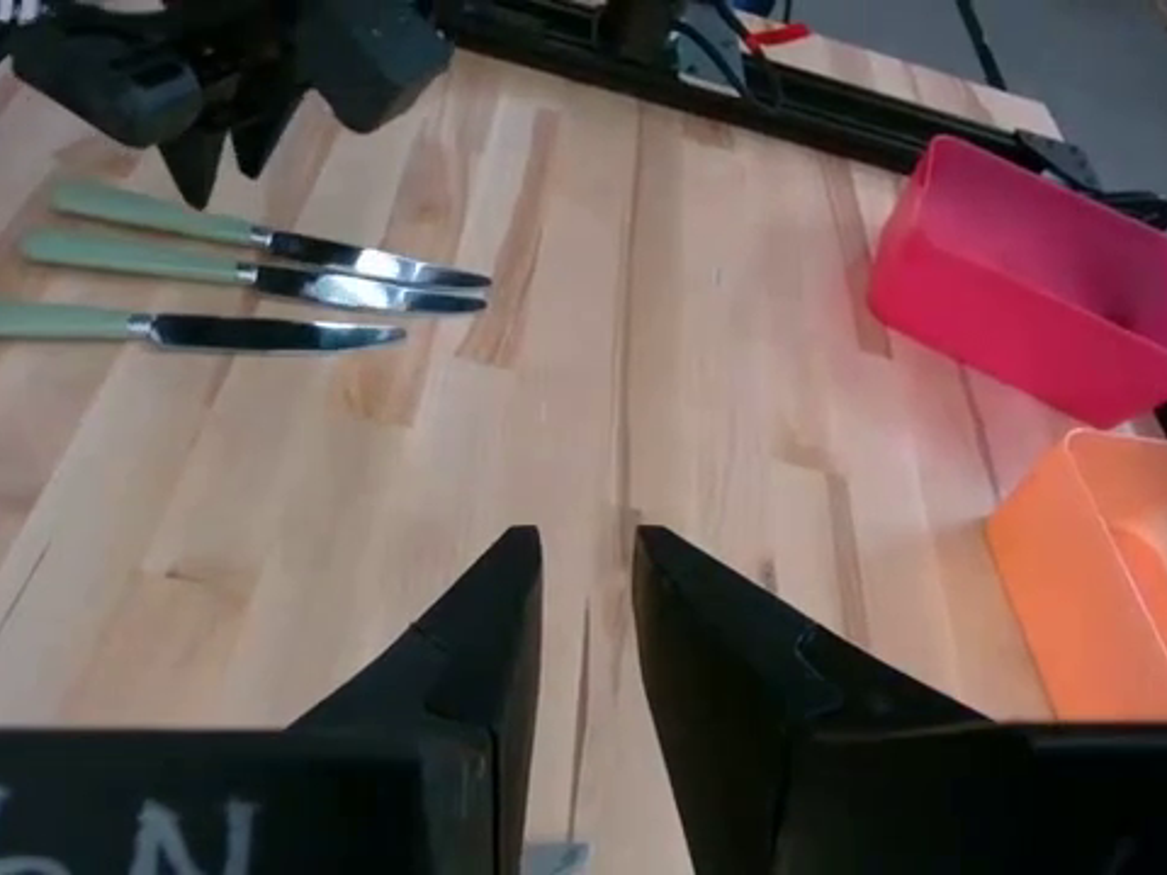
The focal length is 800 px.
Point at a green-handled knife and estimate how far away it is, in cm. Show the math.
Pixel: (54, 246)
Edges: (22, 241), (479, 310)
Apparent size = √((479 − 22)² + (310 − 241)²) = 462 px
Real size ≈ 21.8 cm
Distance = focal length × real size ÷ apparent size = 800 × 21.8 ÷ 462 = 37.7 cm
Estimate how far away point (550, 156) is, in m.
0.51
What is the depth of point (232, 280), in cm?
38.5
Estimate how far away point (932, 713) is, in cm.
6.1
